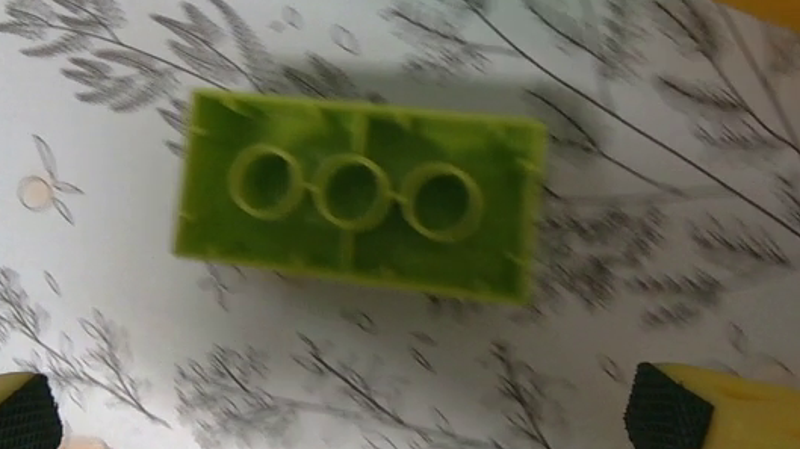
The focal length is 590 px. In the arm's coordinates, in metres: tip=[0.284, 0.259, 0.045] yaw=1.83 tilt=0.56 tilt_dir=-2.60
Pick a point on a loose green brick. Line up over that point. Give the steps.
Loose green brick: pixel (360, 195)
Where the gripper would land: (366, 354)
Gap right in the image ≈ 0.001 m
Gap up in the image ≈ 0.033 m
Image right, in the arm's axes = (cos(yaw), sin(yaw)) = (cos(1.83), sin(1.83)) = (-0.256, 0.967)
Image up, in the arm's axes = (-sin(yaw), cos(yaw)) = (-0.967, -0.256)
Move = gap right × image right + gap up × image up = 0.001 × (-0.256, 0.967) + 0.033 × (-0.967, -0.256) = (-0.032, -0.007) m
Target = tip + move = (0.284, 0.259) + (-0.032, -0.007) = (0.252, 0.252) m
Distance to move = √((-0.032)² + (-0.007)²) = 0.033 m
Lined up before the move (within 0.02 m)? 0.033 ≥ 0.02, so no
